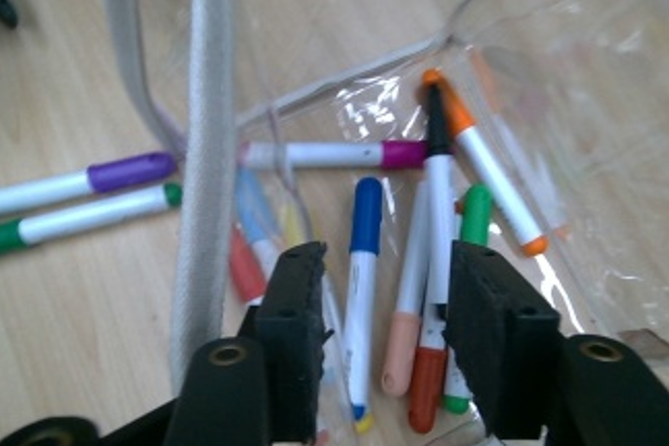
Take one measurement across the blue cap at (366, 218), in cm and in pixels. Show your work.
Actual size: about 4.1 cm
Edge pixels: (364, 249), (370, 177)
Size in the image = sqrt((370 - 364)^2 + (249 - 177)^2) = 72 px
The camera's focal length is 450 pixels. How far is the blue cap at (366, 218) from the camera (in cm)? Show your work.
Depth = focal length * actual size / size in the image = 450 * 4.1 / 72 = 25.6 cm
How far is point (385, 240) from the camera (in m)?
0.276
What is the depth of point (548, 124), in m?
0.298
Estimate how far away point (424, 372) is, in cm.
24.8
